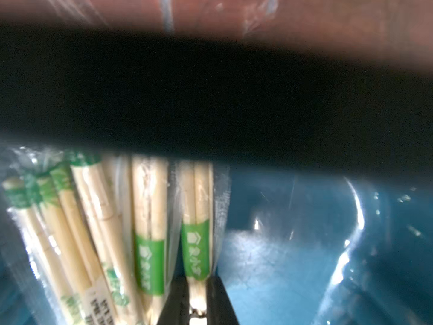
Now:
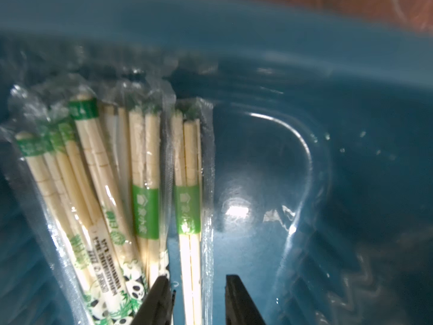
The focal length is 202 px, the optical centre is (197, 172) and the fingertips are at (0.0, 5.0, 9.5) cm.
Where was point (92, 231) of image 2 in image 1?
[90, 293]
